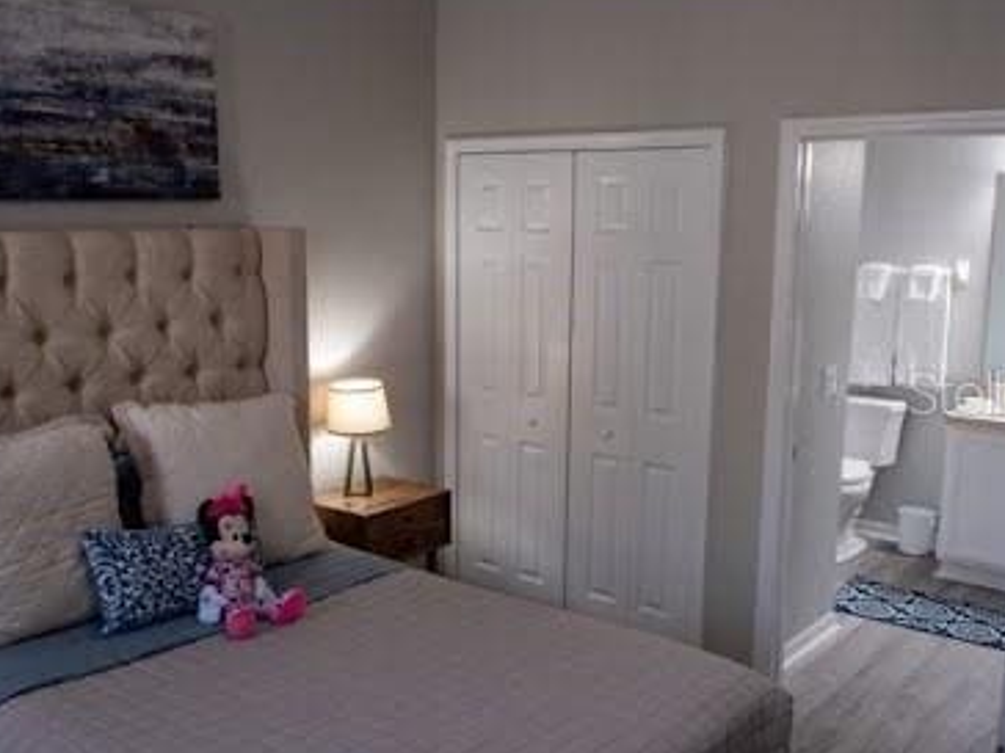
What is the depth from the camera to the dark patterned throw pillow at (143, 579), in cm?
251.4
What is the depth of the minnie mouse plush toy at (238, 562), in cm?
259.0
